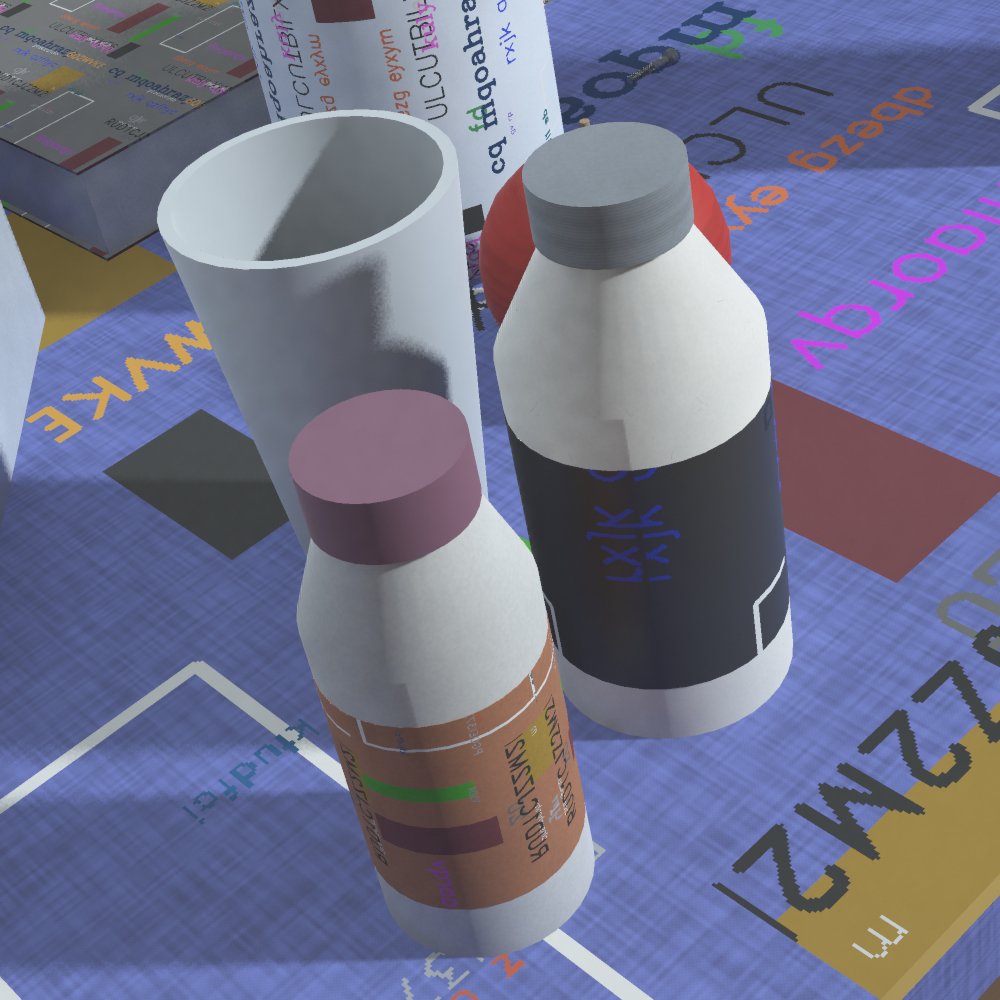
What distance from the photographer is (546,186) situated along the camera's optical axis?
32.1 cm

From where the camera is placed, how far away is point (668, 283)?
1.065 feet

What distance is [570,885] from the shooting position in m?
0.346

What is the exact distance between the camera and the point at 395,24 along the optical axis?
471 mm

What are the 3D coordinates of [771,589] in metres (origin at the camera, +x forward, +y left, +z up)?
(0.370, -0.056, -0.018)

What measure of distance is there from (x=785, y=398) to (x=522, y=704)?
0.588ft

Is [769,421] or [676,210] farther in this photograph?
[769,421]

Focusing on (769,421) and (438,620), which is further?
(769,421)

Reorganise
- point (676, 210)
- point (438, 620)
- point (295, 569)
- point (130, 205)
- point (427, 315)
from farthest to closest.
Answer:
point (130, 205), point (295, 569), point (427, 315), point (676, 210), point (438, 620)

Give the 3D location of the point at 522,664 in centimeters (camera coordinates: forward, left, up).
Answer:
(30.8, -0.4, -2.8)

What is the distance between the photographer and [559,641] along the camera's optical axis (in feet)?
1.254

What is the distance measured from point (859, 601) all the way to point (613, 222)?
0.129 m

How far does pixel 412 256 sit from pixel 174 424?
0.155m

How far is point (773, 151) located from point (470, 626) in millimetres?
308

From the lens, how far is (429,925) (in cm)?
34.4

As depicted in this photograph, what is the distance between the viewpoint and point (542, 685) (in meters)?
0.317

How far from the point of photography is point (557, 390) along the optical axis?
33.1 centimetres

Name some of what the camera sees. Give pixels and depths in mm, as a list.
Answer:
- cup (334, 299): 364 mm
